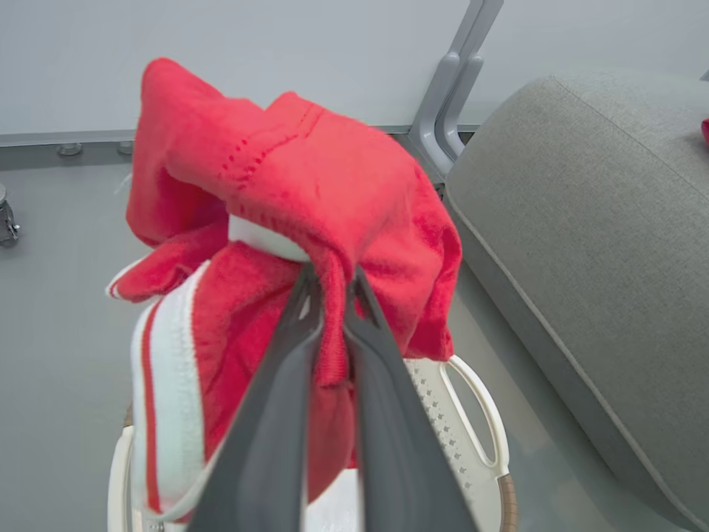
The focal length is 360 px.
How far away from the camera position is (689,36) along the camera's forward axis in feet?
3.06

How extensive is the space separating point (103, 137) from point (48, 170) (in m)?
0.12

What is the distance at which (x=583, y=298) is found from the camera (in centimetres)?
43.9

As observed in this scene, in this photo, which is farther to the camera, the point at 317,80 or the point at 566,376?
the point at 317,80

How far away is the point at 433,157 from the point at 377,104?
0.16 metres

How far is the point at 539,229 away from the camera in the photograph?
0.47 m

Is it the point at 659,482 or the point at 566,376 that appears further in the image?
the point at 566,376

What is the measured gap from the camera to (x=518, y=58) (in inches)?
29.87

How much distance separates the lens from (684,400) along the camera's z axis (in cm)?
37.2

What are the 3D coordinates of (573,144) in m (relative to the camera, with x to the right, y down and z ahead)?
(0.253, -0.141, 0.430)

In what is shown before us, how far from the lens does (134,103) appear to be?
49.5 centimetres

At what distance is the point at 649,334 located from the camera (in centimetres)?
38.8

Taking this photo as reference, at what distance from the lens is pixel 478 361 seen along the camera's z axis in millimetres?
566

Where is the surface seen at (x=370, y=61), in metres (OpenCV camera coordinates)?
(0.029, -0.353, 0.612)

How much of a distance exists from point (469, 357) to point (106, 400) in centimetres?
48.6

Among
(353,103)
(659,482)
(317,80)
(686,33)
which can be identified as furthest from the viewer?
(686,33)

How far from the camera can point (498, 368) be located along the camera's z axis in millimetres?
571

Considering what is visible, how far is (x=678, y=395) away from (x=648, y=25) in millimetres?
900

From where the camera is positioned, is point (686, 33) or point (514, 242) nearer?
point (514, 242)

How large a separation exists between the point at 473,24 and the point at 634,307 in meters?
0.55

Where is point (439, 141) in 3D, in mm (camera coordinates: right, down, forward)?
(187, -276, 804)

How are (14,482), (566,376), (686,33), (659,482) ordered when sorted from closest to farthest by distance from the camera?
1. (14,482)
2. (659,482)
3. (566,376)
4. (686,33)

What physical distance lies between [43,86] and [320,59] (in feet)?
1.31
